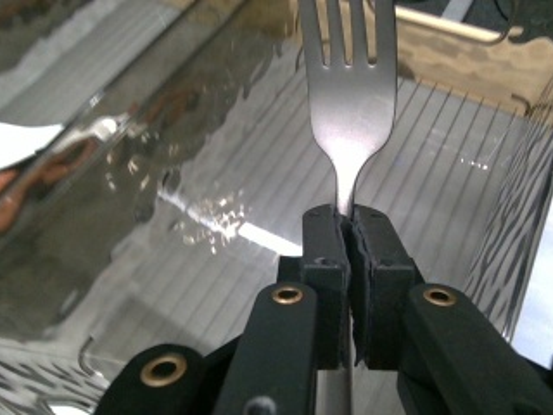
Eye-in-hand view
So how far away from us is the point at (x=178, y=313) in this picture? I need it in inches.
about 7.5 in
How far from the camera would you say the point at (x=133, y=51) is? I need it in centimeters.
about 29.0 cm
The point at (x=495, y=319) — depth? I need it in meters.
about 0.111 m
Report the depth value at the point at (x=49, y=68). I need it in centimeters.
about 29.3 cm
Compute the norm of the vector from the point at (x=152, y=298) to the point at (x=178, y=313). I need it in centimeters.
about 1.7 cm
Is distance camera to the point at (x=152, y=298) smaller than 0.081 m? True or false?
false
